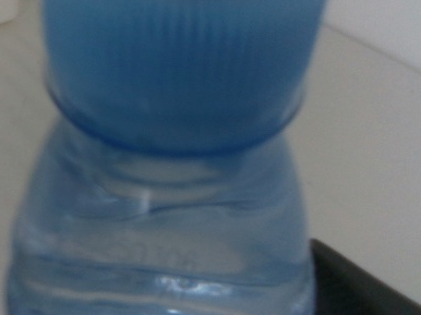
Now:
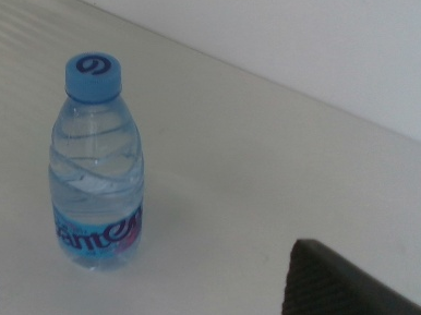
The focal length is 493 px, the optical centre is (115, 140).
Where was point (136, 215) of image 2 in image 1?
out of view
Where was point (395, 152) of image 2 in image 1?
out of view
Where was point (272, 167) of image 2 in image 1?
out of view
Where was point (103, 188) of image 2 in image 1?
out of view
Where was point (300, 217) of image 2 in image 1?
out of view
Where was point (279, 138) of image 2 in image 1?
out of view
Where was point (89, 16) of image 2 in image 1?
out of view
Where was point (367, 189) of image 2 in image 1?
out of view
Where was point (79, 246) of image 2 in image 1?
out of view
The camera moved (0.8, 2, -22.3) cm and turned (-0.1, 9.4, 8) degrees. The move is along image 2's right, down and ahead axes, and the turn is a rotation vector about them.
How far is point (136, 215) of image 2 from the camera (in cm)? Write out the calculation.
Match in image 1: out of view, so can't triangulate
Depth by eye: about 32.4 cm
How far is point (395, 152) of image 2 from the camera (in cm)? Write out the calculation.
Match in image 1: out of view, so can't triangulate
Depth by eye: about 44.6 cm
